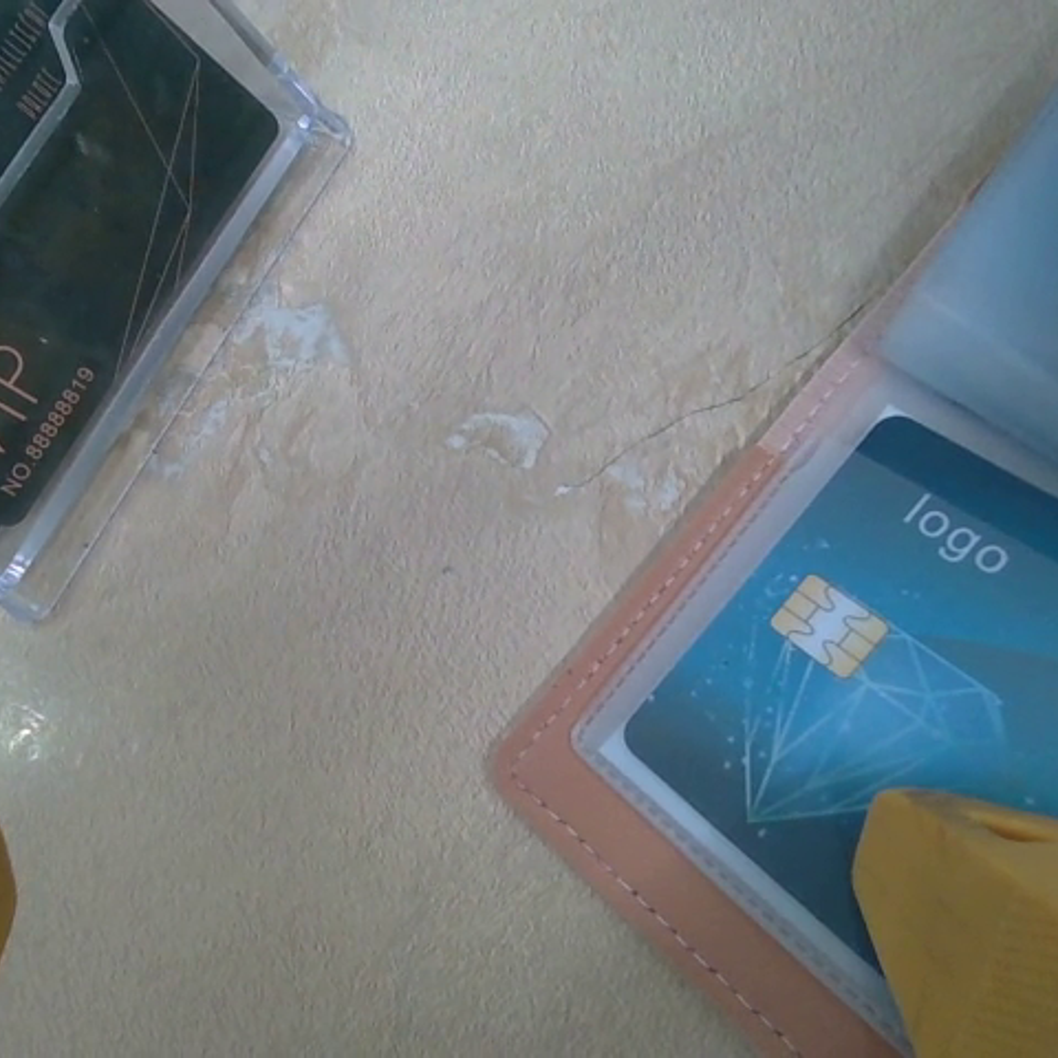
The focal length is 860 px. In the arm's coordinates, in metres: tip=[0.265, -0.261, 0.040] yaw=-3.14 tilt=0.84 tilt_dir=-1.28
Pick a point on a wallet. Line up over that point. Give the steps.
Wallet: pixel (605, 706)
Going straight down, the gripper lands at: (480, 836)
Gap right in the image ≈ 0.018 m
Gap up in the image ≈ 0.016 m
Image right, in the arm's axes = (cos(yaw), sin(yaw)) = (cos(-3.14), sin(-3.14)) = (-1.000, -0.002)
Image up, in the arm's axes = (-sin(yaw), cos(yaw)) = (0.002, -1.000)
Move = gap right × image right + gap up × image up = 0.018 × (-1.000, -0.002) + 0.016 × (0.002, -1.000) = (-0.018, -0.016) m
New position = tip + move = (0.265, -0.261) + (-0.018, -0.016) = (0.247, -0.277) m
Length of the move = √((-0.018)² + (-0.016)²) = 0.024 m
Lined up already (within 0.02 m)? 0.024 ≥ 0.02, so no
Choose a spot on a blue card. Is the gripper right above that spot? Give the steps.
Blue card: pixel (825, 662)
Going straight down, the gripper lands at: (480, 836)
Gap right in the image ≈ 0.045 m
Gap up in the image ≈ 0.020 m
Image right, in the arm's axes = (cos(yaw), sin(yaw)) = (cos(-3.14), sin(-3.14)) = (-1.000, -0.002)
Image up, in the arm's axes = (-sin(yaw), cos(yaw)) = (0.002, -1.000)
Move = gap right × image right + gap up × image up = 0.045 × (-1.000, -0.002) + 0.020 × (0.002, -1.000) = (-0.045, -0.020) m
New position = tip + move = (0.265, -0.261) + (-0.045, -0.020) = (0.220, -0.281) m
Length of the move = √((-0.045)² + (-0.020)²) = 0.049 m
Lined up (within 0.02 m)? 0.049 ≥ 0.02, so no
